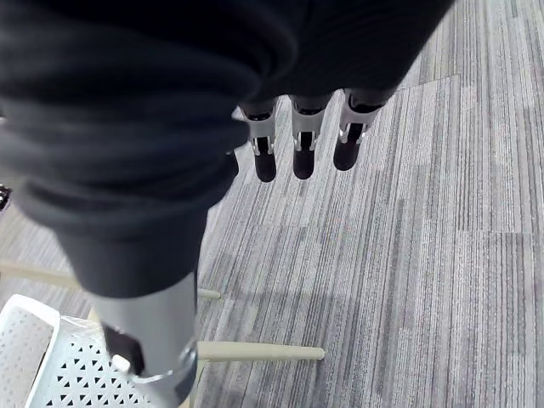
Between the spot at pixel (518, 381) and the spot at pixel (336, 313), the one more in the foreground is the spot at pixel (518, 381).
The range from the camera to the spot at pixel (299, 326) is 526 mm.
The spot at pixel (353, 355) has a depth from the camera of 463 mm.
